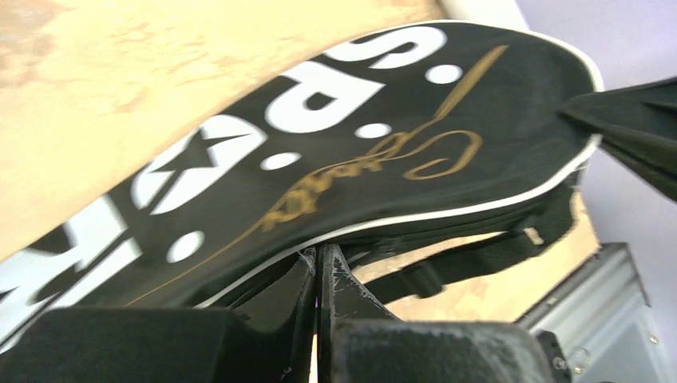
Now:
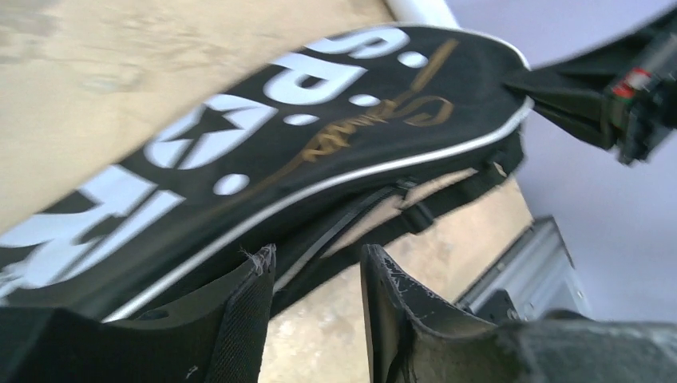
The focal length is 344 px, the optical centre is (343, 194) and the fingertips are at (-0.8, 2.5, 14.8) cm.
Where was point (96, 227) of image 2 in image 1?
[55, 280]
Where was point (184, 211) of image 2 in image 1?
[132, 275]
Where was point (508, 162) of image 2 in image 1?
[548, 227]
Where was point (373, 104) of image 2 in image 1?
[381, 136]
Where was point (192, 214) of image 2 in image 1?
[138, 280]
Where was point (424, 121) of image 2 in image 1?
[431, 169]
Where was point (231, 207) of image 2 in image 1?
[170, 280]
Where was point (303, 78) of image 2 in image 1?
[311, 96]
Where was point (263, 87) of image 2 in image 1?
[267, 107]
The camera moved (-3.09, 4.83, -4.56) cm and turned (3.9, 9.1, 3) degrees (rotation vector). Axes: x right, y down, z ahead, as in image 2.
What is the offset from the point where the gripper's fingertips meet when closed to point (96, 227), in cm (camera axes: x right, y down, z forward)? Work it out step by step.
In image 1: (55, 280)
Lens distortion: small
Without the rotation = (55, 280) rotated by (-3.9, -9.1, -3) degrees = (-55, 342)
Disparity in x = -55 − 96 = -151 px
Pixels from centre = -55 − 343 = -398 px
Depth = (focal length × move right − pixels from centre × move ahead) ÷ disparity = (344 × (-3.09) − (-398) × (-4.56)) ÷ (-151) = (-1062.96 − 1814.88) ÷ (-151) = -2877.84 ÷ (-151) = 19.1 cm
Right of the camera ≈ -13.9 cm
Down from the camera ≈ 1.8 cm
From the fingertips = (right, down, depth) − fingertips = (-13.9, 1.8, 19.1) − (-0.8, 2.5, 14.8) = (-13.1, -0.7, 4.3) cm
Would the fingertips close on that exact spot? no
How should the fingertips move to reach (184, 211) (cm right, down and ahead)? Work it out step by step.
In image 1: (132, 275)
Lens distortion: small
Without the rotation = (132, 275) rotated by (-3.9, -9.1, -3) degrees = (48, 326)
Disparity in x = 48 − 184 = -136 px
Pixels from centre = 48 − 343 = -295 px
Depth = (focal length × move right − pixels from centre × move ahead) ÷ disparity = (344 × (-3.09) − (-295) × (-4.56)) ÷ (-136) = (-1062.96 − 1345.2) ÷ (-136) = -2408.16 ÷ (-136) = 17.7 cm
Right of the camera = (x − centre x) × depth ÷ focal length = (184 − 343) × 17.7 ÷ 344 = -8.2 cm
Down from the camera = (y − centre y) × depth ÷ focal length = (211 − 194) × 17.7 ÷ 344 = 0.9 cm
From the fingertips = (right, down, depth) − fingertips = (-8.2, 0.9, 17.7) − (-0.8, 2.5, 14.8) = (-7.4, -1.6, 2.9) cm
Would the fingertips close on that exact spot? no
